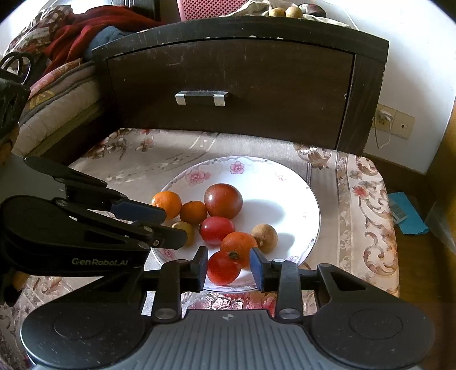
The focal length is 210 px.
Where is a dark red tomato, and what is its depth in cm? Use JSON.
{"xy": [214, 229], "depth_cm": 20.6}
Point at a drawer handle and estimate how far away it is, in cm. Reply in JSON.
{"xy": [195, 96], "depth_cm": 31.3}
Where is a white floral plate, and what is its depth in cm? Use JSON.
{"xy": [278, 198], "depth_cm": 25.0}
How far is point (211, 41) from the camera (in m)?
0.252
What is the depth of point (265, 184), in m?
0.266
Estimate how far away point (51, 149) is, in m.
0.331
